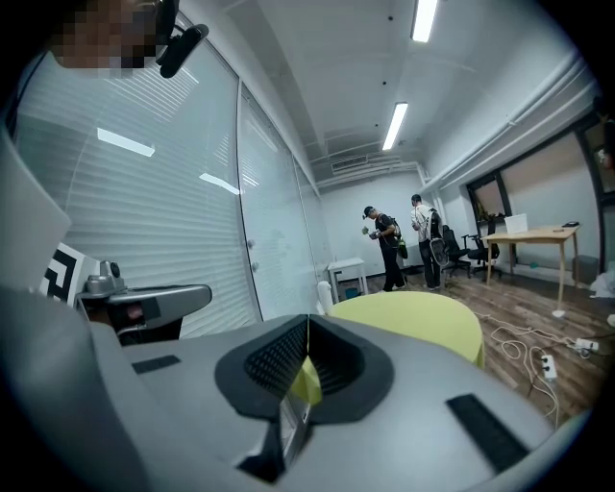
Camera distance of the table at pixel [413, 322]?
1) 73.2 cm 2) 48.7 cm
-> 2
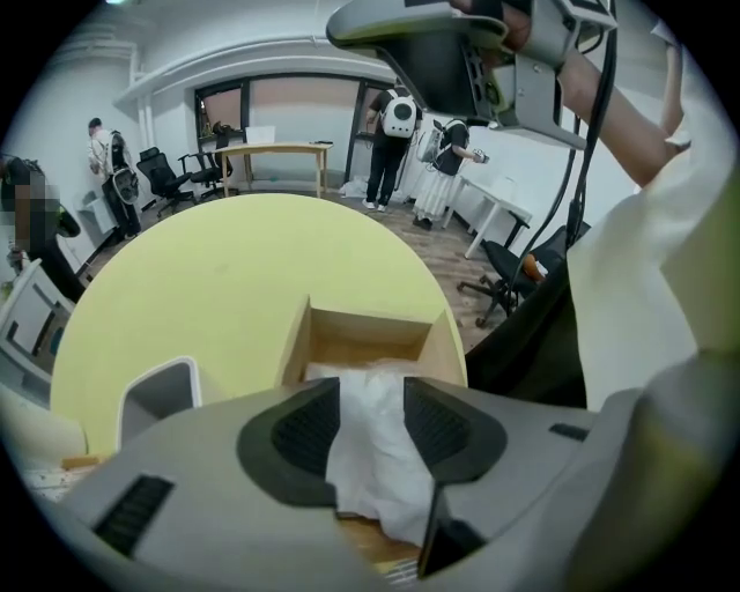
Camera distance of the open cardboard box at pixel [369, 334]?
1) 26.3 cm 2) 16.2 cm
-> 2
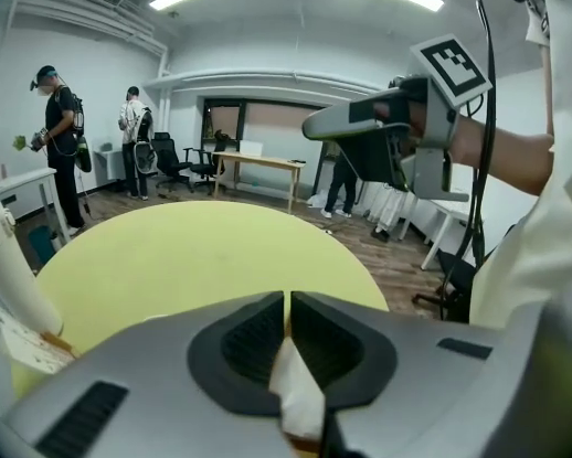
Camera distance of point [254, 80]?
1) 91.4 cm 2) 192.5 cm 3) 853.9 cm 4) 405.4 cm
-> 2
